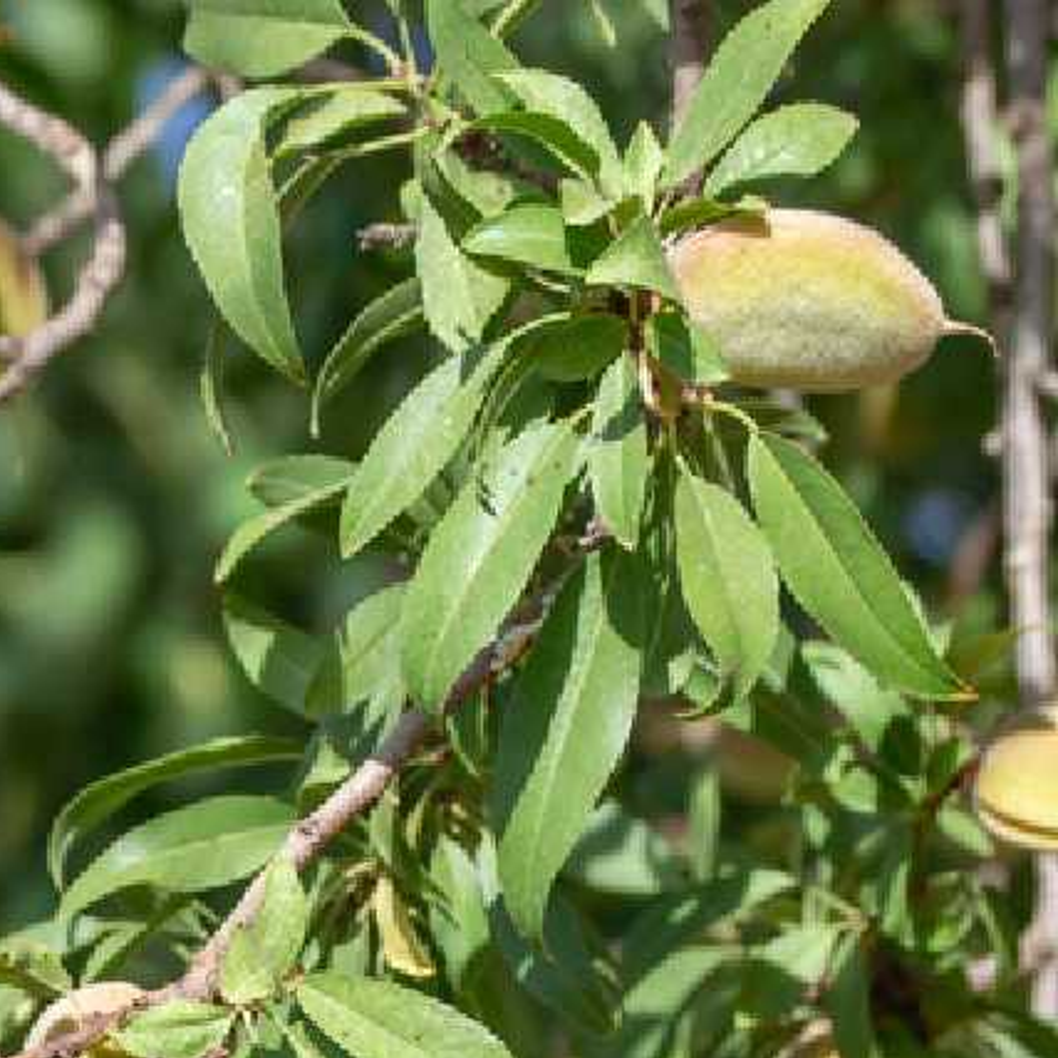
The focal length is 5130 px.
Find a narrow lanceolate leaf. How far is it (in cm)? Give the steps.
Pixel: (568, 727)
Edge pixels: (519, 925), (613, 558)
Size in the image = √((613 - 519)² + (925 - 558)²) = 379 px
Real size ≈ 5.1 cm
Depth = focal length × real size / size in the image = 5130 × 5.1 / 379 = 69.0 cm
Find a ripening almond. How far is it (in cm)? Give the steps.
Pixel: (808, 301)
Edge pixels: (672, 263), (965, 328)
Size in the image = √((965 - 672)² + (328 - 263)²) = 300 px
Real size ≈ 4.0 cm
Depth = focal length × real size / size in the image = 5130 × 4.0 / 300 = 68.4 cm
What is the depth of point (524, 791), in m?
0.689
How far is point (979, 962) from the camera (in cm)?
83.2
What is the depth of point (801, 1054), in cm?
81.6
